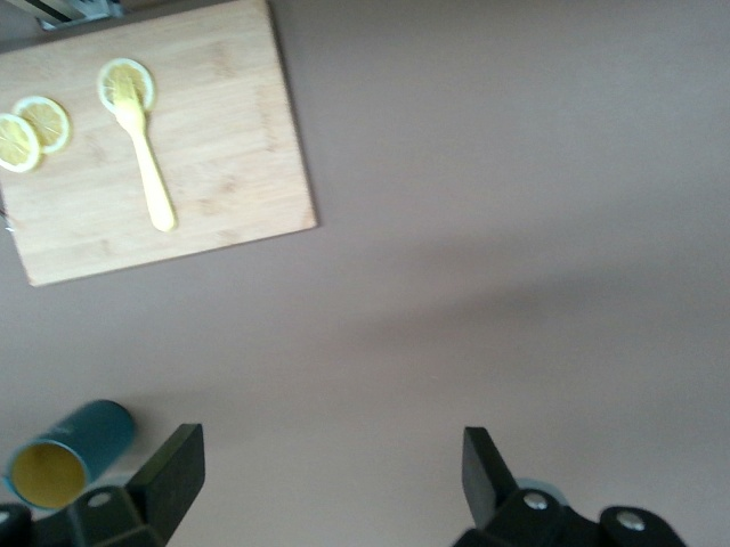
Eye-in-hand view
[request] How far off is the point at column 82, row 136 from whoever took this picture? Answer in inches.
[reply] 18.4 inches.
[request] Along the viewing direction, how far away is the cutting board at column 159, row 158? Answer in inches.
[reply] 18.5 inches.
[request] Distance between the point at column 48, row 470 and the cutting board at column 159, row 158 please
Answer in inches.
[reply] 14.2 inches.
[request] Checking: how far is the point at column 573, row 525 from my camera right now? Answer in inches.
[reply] 4.0 inches.
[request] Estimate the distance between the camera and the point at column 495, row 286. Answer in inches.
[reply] 19.9 inches.
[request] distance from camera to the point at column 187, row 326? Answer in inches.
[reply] 20.3 inches.
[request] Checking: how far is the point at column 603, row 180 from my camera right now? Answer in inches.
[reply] 19.1 inches.
